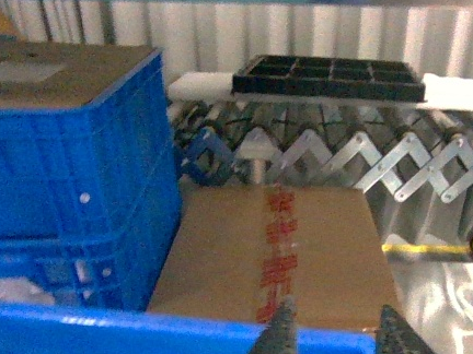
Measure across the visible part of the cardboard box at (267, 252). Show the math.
Actual size ~ 37.6 cm
Opposite edges: (173, 245), (386, 262)
Size in pixels = sqrt((386 - 173)**2 + (262 - 245)**2) = 214 px
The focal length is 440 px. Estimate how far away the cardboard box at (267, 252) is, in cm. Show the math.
Distance from the camera = focal length * actual size / size in pixels = 440 * 37.6 / 214 = 77.3 cm
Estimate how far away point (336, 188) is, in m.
0.980
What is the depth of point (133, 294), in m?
0.610
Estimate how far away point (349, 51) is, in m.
1.486
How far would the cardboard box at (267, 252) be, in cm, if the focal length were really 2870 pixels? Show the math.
Distance from the camera = focal length * actual size / size in pixels = 2870 * 37.6 / 214 = 504.3 cm
